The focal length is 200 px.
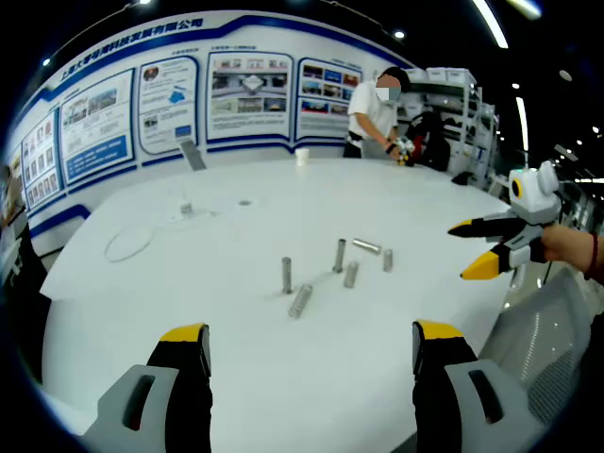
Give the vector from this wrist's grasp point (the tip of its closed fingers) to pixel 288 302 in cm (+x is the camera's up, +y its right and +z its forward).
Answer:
(-3.8, -2.9, 14.5)

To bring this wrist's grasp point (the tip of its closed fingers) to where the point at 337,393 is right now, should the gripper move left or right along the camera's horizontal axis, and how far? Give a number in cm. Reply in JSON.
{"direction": "right", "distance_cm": 2.7}

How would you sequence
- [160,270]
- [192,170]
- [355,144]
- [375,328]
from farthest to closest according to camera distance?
[355,144], [192,170], [160,270], [375,328]

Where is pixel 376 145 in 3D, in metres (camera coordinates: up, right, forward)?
(0.701, 0.562, 1.462)

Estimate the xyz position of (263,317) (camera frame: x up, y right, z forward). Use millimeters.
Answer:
(-110, -56, 235)

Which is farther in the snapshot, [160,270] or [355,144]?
[355,144]

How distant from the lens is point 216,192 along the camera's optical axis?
63.0 centimetres

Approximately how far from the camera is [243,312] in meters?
0.238

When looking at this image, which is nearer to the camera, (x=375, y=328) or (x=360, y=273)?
(x=375, y=328)

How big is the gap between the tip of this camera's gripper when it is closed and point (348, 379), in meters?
0.116

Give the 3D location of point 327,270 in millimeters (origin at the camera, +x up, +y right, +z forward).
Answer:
(-63, 34, 322)

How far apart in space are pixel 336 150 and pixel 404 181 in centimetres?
190.4

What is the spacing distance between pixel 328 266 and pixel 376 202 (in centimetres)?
36.2

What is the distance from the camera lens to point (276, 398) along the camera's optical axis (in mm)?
144

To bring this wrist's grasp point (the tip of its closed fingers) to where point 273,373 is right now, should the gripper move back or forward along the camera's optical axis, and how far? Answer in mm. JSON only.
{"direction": "forward", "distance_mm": 54}

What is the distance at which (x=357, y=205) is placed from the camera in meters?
0.574

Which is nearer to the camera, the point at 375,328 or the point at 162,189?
the point at 375,328

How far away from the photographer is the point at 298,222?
462mm

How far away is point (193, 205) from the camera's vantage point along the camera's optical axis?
53.3 centimetres

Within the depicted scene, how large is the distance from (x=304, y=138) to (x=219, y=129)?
1037 mm

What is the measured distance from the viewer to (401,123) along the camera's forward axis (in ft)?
7.963

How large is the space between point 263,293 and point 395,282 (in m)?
0.209

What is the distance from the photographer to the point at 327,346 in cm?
20.3

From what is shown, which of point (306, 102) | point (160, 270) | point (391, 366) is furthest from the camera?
point (306, 102)

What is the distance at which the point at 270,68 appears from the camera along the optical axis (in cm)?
164.2

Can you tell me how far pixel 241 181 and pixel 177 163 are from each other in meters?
1.605

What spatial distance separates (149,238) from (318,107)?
243.2 centimetres
